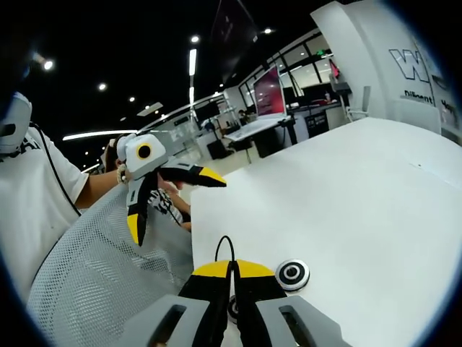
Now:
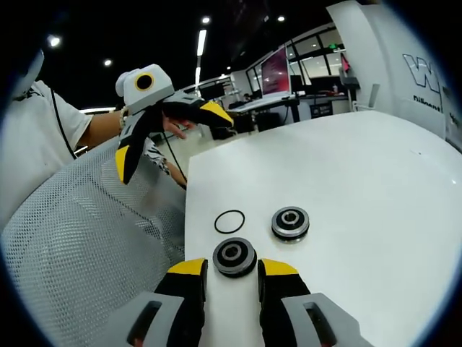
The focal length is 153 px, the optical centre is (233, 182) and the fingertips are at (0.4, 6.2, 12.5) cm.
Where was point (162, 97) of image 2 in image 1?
[159, 164]
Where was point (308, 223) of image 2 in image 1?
[308, 273]
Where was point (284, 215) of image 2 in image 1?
[286, 270]
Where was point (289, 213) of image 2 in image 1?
[291, 268]
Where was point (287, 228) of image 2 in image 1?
[290, 282]
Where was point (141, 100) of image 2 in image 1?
[142, 168]
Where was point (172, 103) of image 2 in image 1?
[169, 168]
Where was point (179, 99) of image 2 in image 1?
[175, 165]
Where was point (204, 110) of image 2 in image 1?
[202, 176]
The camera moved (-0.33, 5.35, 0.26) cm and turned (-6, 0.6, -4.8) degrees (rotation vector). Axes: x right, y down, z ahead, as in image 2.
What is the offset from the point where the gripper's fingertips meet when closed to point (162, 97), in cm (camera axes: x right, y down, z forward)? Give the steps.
Same point in image 1: (159, 164)
Lens distortion: too large to triangulate
Depth by eye ~ 19.0 cm
Right of the camera ~ -10.9 cm
Down from the camera ~ -13.0 cm
From the fingertips = (right, down, depth) - fingertips = (-10.9, -13.0, 19.0) - (0.4, 6.2, 12.5) = (-11.3, -19.2, 6.5) cm
Would closing now pinch that exact spot? no
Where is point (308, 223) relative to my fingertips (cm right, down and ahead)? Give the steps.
Same point in image 1: (308, 273)
Lens distortion: too large to triangulate
Depth by eye ~ 14.1 cm
Right of the camera ~ 7.8 cm
Down from the camera ~ 4.3 cm
From the fingertips = (right, down, depth) - fingertips = (7.8, 4.3, 14.1) - (0.4, 6.2, 12.5) = (7.4, -1.9, 1.6) cm
Would closing now pinch that exact spot? no
